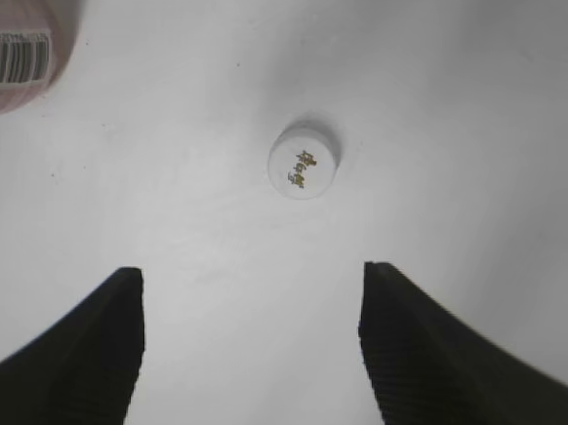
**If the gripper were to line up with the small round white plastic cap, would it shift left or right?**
right

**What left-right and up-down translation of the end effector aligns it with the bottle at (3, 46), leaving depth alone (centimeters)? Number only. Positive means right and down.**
[-7.9, -5.4]

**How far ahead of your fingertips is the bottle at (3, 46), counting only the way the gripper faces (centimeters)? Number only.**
6.5

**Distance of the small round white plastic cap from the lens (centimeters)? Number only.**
17.9

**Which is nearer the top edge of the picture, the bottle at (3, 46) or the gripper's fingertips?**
the bottle at (3, 46)

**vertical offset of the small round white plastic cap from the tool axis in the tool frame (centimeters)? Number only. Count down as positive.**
-1.2

